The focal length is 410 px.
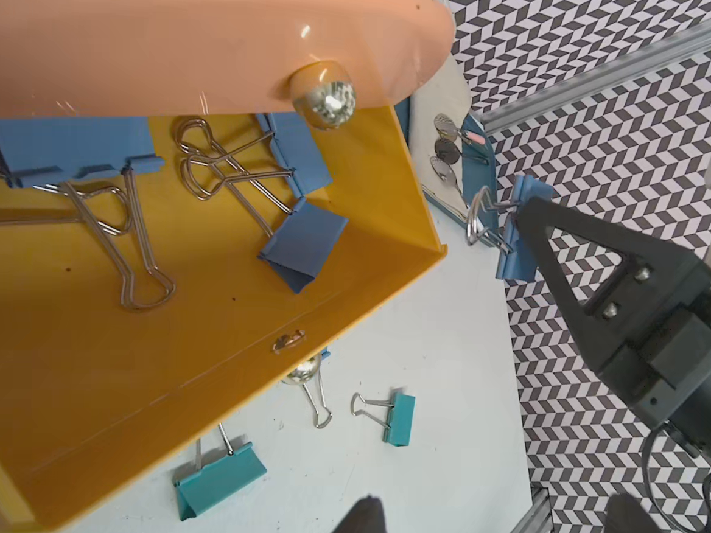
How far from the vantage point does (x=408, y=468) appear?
18.82 inches

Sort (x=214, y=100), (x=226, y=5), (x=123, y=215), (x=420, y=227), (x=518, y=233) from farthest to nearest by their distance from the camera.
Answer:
(x=420, y=227) > (x=123, y=215) > (x=518, y=233) > (x=214, y=100) > (x=226, y=5)

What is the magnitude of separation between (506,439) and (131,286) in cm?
62.7

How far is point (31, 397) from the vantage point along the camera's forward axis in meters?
0.19

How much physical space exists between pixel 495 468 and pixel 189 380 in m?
0.56

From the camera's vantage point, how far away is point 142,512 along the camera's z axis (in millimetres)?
303

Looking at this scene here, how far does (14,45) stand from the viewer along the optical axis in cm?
11.0

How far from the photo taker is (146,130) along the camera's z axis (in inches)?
8.71

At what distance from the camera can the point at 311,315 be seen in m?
0.26

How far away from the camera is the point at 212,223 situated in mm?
256

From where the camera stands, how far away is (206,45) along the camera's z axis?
12.7 centimetres

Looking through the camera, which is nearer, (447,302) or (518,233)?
(518,233)

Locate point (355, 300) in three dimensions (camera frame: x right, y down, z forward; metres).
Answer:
(0.003, 0.020, 0.253)

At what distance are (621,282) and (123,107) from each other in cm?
19.2

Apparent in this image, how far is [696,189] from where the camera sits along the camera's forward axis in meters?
0.59

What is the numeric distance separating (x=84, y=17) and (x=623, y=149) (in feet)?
2.67

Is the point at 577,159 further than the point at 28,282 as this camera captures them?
Yes

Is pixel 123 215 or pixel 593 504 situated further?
pixel 593 504

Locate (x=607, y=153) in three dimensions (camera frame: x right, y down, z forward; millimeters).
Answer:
(484, -207, 695)

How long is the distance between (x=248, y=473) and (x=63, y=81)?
0.28 metres

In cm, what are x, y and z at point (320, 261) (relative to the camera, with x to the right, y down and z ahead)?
(-1.8, -0.2, 26.9)

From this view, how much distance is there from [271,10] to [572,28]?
67.4 centimetres

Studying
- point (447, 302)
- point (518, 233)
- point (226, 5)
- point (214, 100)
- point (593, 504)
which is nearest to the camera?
point (226, 5)
